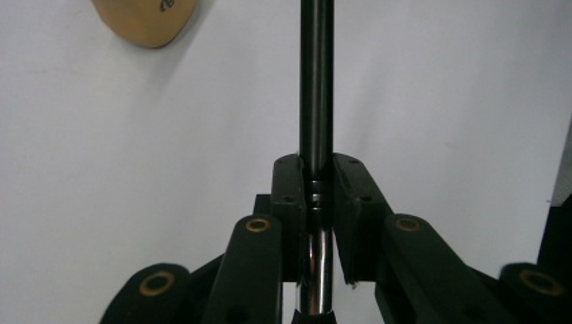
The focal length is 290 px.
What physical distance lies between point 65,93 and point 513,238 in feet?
1.172

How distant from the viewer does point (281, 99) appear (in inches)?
8.95

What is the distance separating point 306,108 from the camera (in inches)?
3.44

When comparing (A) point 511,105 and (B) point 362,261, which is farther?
(A) point 511,105

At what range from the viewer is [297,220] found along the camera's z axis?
0.072 m

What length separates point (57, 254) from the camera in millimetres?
214

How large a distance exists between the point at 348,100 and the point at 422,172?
0.074 meters

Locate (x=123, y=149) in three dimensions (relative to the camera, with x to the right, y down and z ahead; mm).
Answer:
(-129, -10, 230)

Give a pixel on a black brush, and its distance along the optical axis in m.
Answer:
[317, 81], 0.086 m

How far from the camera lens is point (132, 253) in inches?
8.25

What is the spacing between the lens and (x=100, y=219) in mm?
218

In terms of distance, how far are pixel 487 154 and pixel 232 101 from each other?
0.189 meters

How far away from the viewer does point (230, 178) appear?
0.708ft

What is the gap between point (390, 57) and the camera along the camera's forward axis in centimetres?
22.7

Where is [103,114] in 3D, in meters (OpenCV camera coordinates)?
(-0.151, -0.039, 0.239)

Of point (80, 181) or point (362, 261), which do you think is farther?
point (80, 181)

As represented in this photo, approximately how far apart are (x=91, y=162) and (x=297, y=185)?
21.9 cm

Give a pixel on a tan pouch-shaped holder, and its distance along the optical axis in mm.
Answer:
(149, 20), 219 mm

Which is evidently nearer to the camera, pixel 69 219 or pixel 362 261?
pixel 362 261
